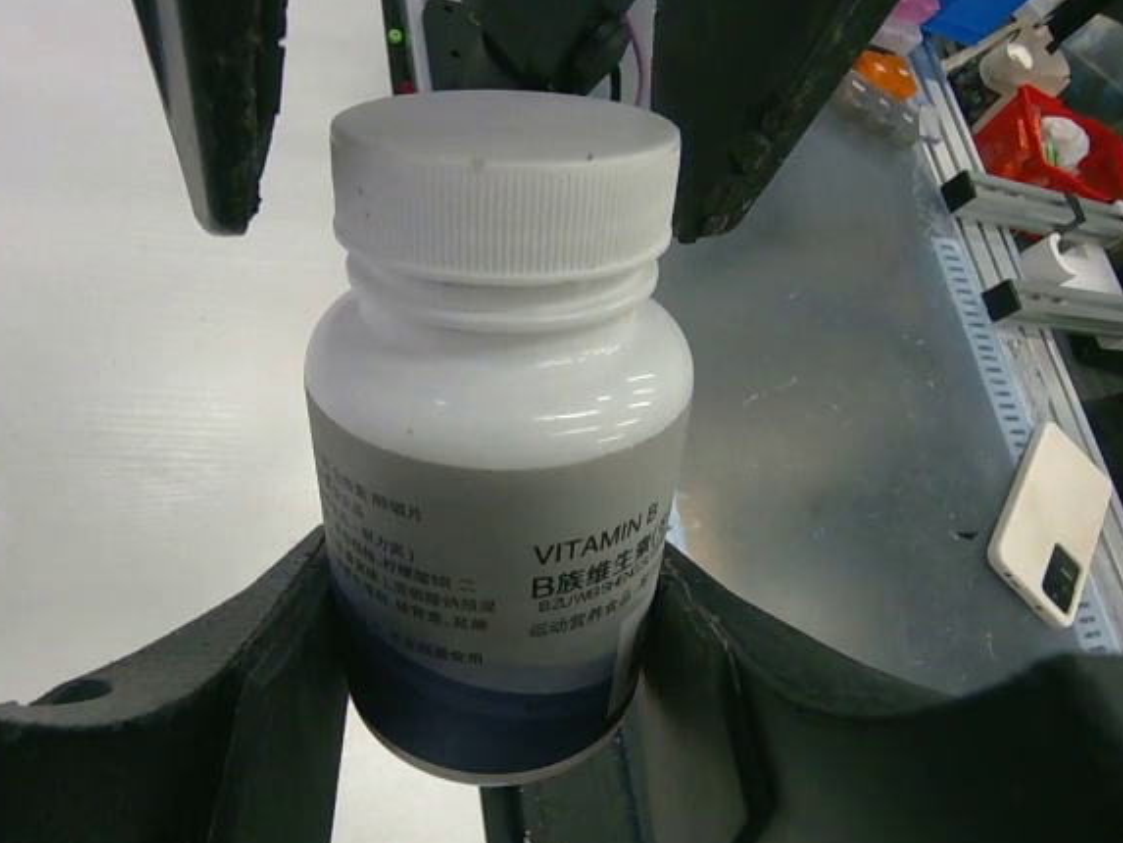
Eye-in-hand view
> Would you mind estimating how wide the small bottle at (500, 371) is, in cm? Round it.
Roughly 4 centimeters.
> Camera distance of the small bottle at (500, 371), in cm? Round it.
About 8 centimeters.
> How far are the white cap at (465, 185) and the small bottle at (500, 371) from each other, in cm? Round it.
About 2 centimeters, straight-line.
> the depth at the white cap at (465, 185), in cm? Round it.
7 centimeters from the camera.
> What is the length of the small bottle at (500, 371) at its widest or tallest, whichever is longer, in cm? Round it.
Roughly 9 centimeters at its longest.
